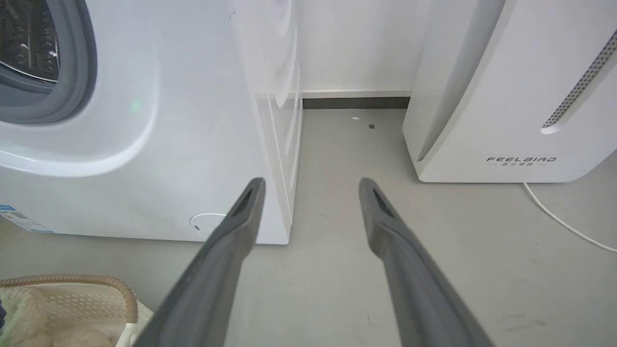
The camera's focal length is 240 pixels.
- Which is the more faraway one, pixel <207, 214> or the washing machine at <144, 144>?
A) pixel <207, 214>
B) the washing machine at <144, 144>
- A) pixel <207, 214>
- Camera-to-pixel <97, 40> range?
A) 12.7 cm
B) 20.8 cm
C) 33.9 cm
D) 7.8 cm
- B) 20.8 cm
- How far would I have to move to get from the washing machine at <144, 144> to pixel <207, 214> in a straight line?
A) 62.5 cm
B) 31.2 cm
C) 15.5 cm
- C) 15.5 cm
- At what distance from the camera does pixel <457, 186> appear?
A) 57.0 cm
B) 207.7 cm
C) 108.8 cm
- A) 57.0 cm
